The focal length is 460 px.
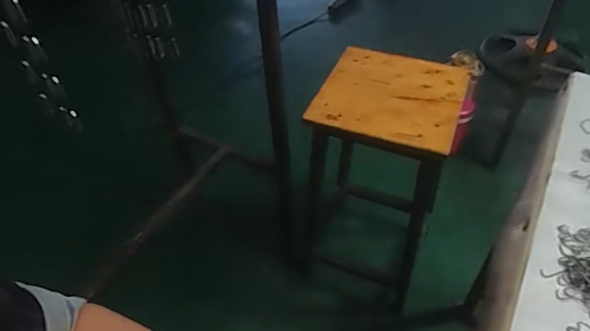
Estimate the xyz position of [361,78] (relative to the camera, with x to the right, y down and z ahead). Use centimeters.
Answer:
(15.0, -19.7, 104.5)

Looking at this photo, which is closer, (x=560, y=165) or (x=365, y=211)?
(x=560, y=165)

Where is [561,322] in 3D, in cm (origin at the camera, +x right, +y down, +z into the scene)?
(27.3, 16.0, 47.2)

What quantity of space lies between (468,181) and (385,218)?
53.3cm

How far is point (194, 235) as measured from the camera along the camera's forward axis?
4.816ft

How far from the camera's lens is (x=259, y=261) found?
1442mm

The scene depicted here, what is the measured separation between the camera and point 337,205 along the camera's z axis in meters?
1.48

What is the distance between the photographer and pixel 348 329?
134.4 cm

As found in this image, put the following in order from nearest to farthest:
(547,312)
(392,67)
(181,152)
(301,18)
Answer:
(547,312) < (392,67) < (181,152) < (301,18)

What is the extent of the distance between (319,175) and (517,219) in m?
0.81

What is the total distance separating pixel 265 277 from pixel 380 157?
20.29 inches

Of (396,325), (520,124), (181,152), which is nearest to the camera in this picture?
(396,325)

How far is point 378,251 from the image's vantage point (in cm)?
133.8

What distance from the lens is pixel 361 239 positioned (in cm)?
138.9

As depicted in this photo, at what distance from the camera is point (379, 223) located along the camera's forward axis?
1.39 m

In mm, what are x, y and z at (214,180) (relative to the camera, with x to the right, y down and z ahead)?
(-243, 46, 1398)

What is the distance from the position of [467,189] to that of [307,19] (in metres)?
1.27

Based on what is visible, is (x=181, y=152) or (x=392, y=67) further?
(x=181, y=152)

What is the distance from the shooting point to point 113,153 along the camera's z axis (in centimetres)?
195.8

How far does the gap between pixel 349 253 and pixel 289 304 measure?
9.52 inches

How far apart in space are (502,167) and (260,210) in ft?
2.99

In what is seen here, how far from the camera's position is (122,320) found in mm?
364
